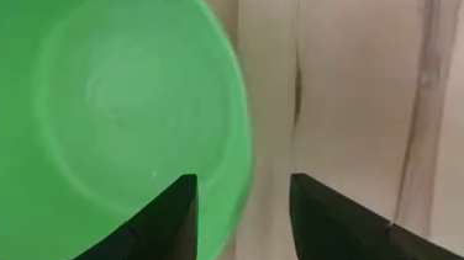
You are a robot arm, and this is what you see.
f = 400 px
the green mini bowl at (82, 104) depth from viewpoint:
16.5 centimeters
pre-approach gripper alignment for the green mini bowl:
6.4 centimeters to the left, 0.7 centimeters up
